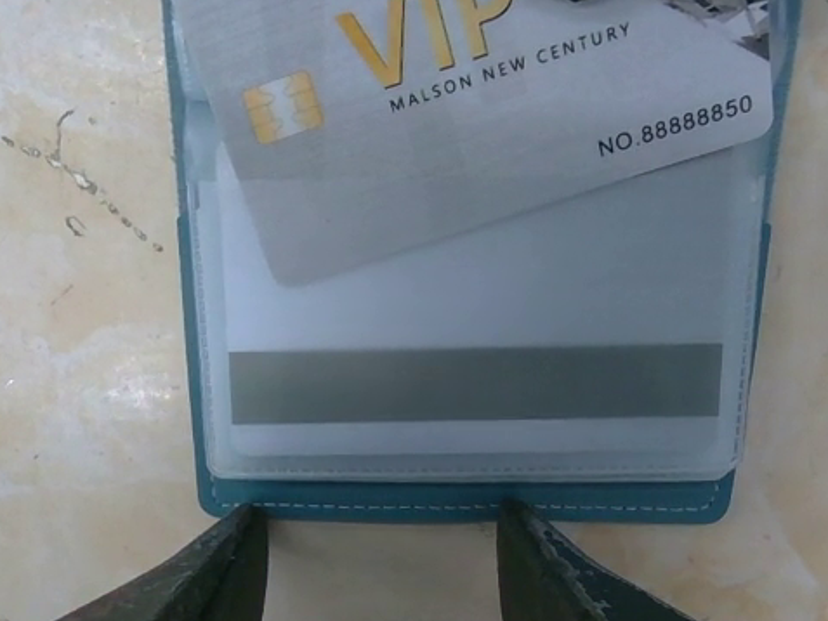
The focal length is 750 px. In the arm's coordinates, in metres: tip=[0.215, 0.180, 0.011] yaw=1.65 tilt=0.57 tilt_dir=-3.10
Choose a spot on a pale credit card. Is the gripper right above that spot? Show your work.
Pale credit card: pixel (429, 111)
Going straight down, the gripper lands at: (381, 516)
Error right in the image ≈ 0.007 m
Error up in the image ≈ 0.075 m
Image right, in the arm's axes = (cos(yaw), sin(yaw)) = (cos(1.65), sin(1.65)) = (-0.079, 0.997)
Image up, in the arm's axes = (-sin(yaw), cos(yaw)) = (-0.997, -0.079)
Move = error right * image right + error up * image up = 0.007 * (-0.079, 0.997) + 0.075 * (-0.997, -0.079) = (-0.075, 0.001) m
Target = tip + move = (0.215, 0.180) + (-0.075, 0.001) = (0.140, 0.181) m
Length of the move = sqrt((-0.075)^2 + 0.001^2) = 0.075 m
Lined up (within 0.02 m)? 0.075 >= 0.02, so no
